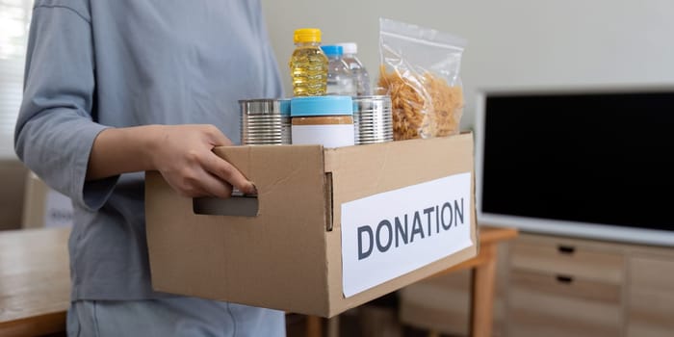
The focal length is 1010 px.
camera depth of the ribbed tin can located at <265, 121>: 134 cm
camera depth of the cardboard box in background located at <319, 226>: 124 cm
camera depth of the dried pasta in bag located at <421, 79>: 155 cm
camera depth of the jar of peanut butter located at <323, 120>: 129 cm
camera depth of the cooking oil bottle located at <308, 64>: 144 cm
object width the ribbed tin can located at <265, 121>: 6 cm
